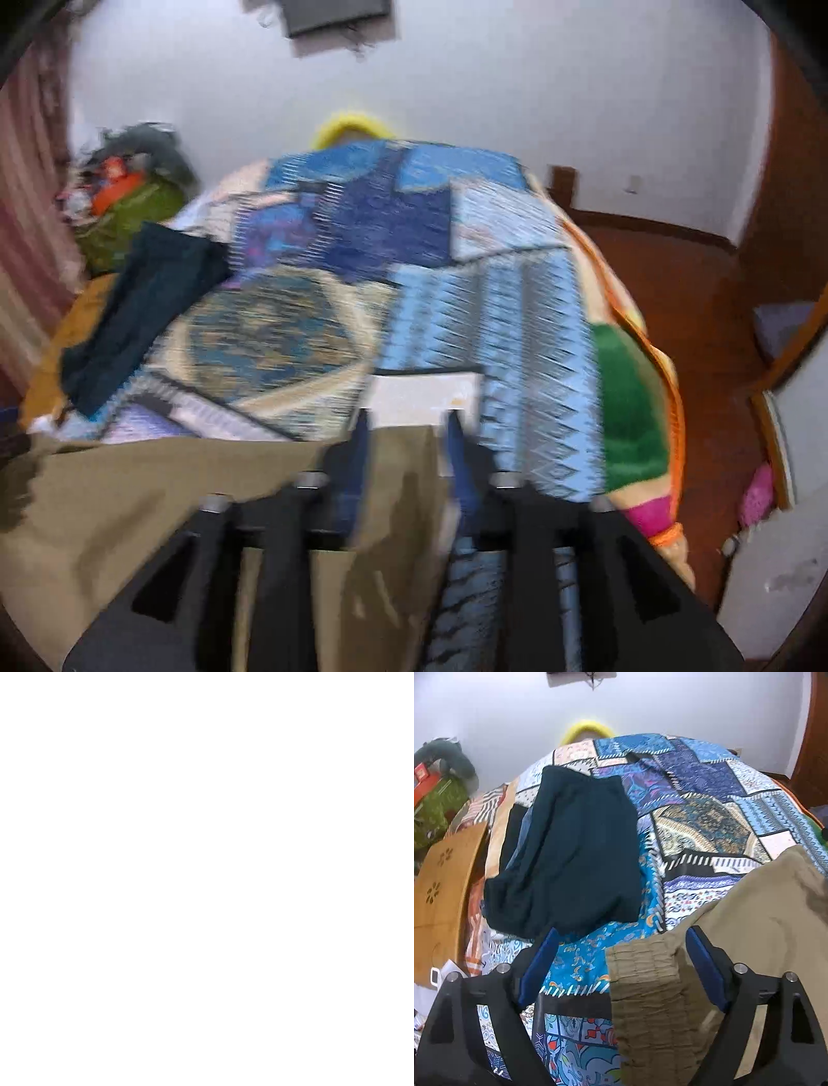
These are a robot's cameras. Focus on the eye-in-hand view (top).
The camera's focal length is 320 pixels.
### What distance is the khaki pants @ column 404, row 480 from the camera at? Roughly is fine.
7 inches.

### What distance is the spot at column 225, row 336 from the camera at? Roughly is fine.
11 inches.

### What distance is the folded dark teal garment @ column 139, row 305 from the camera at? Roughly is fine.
14 inches.

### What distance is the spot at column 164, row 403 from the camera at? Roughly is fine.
9 inches.

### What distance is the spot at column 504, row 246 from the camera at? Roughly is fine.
13 inches.

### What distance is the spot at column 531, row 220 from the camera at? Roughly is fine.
13 inches.

